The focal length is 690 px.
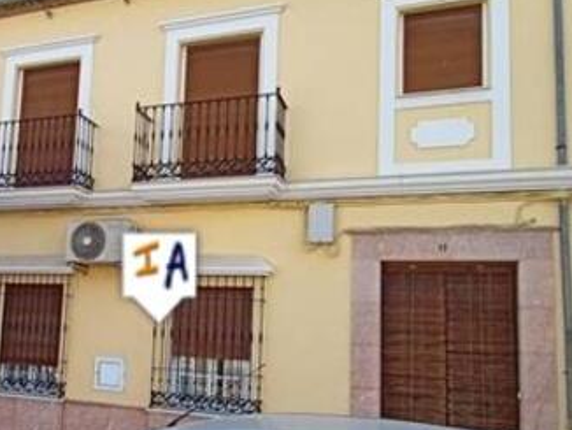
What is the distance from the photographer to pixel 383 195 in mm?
8648

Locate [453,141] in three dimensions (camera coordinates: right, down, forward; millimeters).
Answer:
(1860, -830, 8648)

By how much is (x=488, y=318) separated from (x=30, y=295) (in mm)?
6146

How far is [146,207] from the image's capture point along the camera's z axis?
9415 mm

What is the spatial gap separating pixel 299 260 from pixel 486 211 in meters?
2.17

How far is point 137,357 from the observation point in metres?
8.98

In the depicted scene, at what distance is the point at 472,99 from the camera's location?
8.68m

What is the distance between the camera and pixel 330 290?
8.61 metres

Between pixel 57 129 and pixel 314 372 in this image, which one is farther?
pixel 57 129

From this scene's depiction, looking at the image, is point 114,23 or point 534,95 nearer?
point 534,95

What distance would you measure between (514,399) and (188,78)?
5.79m

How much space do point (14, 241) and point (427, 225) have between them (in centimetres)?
577

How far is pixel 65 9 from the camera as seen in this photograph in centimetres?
1034

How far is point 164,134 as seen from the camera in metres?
9.50

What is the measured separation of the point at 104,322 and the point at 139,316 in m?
0.53

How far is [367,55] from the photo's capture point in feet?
29.7

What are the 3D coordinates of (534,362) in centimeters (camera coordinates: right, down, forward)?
(258, 161, 798)

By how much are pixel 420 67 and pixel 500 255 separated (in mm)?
2484

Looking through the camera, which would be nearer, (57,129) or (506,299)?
(506,299)

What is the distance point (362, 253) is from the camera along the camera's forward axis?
339 inches

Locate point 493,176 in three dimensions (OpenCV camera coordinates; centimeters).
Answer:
(223, -40, 835)
